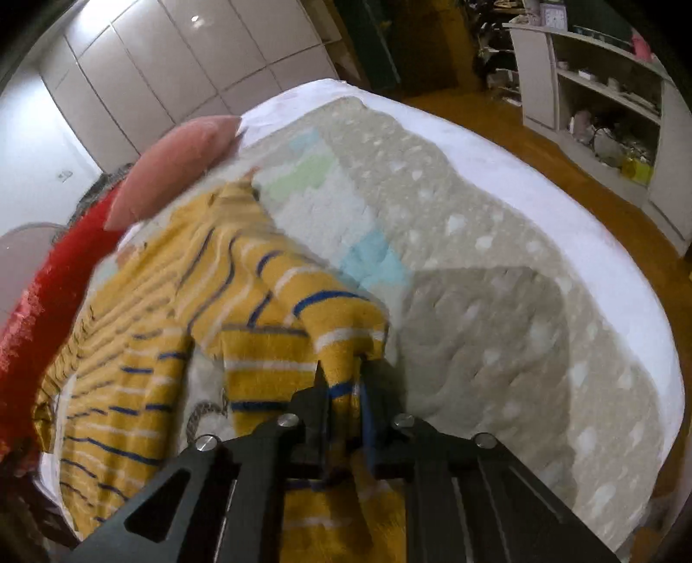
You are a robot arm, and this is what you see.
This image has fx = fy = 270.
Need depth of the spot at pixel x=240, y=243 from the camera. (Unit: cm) 16.3 cm
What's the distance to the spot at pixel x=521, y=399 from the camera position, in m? 0.093 m
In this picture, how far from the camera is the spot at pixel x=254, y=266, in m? 0.151 m
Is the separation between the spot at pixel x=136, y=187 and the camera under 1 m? Yes
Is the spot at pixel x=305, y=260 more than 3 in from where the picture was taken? Yes
